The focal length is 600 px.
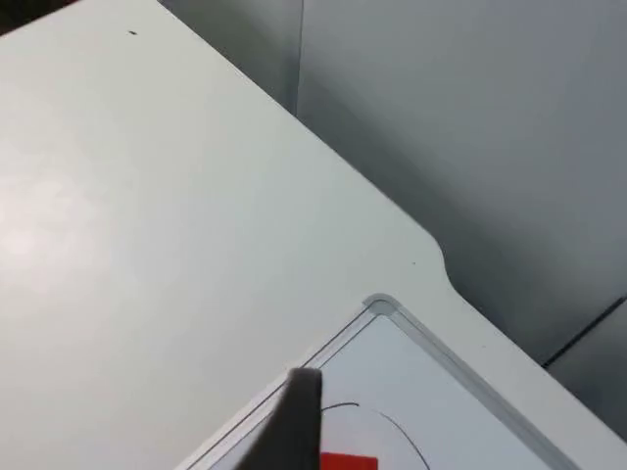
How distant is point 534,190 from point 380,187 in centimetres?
20.5

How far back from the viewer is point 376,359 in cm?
49.5

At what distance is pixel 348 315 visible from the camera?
1.700ft

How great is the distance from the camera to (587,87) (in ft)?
1.333

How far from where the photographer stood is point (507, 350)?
51.8 centimetres

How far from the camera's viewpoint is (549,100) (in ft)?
1.431

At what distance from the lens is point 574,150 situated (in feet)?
1.452

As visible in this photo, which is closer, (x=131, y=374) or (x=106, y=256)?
(x=131, y=374)

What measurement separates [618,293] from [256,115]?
0.382 metres

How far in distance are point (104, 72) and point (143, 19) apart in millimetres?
95

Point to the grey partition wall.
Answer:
[471, 117]

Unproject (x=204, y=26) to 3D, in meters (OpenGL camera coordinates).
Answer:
(-0.137, 0.286, -0.762)

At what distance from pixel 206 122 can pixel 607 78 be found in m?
0.377

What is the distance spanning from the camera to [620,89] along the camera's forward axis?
1.275 ft

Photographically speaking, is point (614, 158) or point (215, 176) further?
point (215, 176)

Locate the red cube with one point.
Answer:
(348, 462)

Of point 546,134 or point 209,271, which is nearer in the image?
point 546,134

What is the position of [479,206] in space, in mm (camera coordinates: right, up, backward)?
(156, 43, -559)

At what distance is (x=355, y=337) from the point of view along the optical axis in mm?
504
